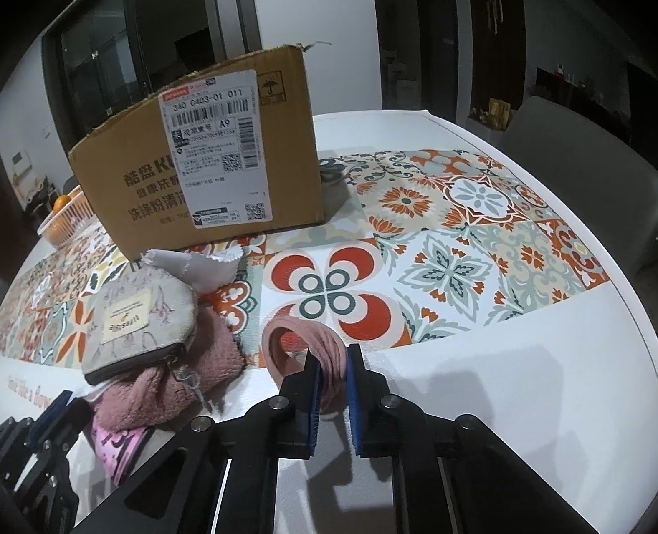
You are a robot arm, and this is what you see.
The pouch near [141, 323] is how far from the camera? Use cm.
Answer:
12 cm.
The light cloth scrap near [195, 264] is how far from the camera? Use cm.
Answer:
16 cm.
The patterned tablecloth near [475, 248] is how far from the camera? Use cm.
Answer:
19 cm.
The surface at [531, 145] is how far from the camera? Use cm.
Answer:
32 cm.
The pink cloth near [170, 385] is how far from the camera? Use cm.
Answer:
10 cm.
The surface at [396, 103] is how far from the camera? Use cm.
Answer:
283 cm.
